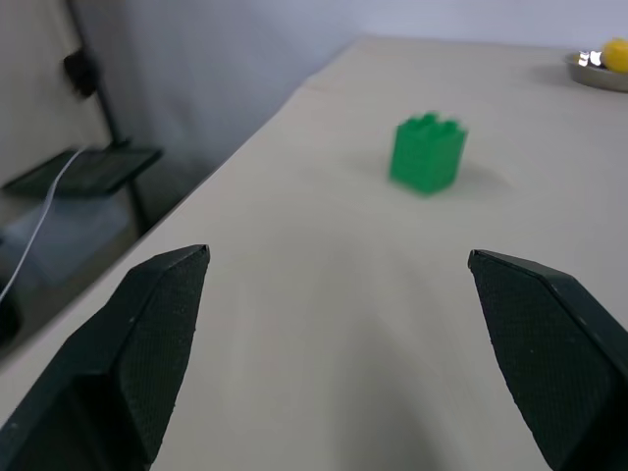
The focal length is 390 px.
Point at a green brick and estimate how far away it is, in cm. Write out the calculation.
Location: (427, 155)
Edges: (416, 191), (436, 113)
Size in the image = √((436 - 416)² + (191 - 113)²) = 81 px
True size ≈ 5.7 cm
Depth = focal length · true size / size in the image = 390 · 5.7 / 81 = 27.4 cm
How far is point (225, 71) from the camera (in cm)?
83.5
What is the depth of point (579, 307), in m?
0.067
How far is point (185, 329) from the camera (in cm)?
8.4
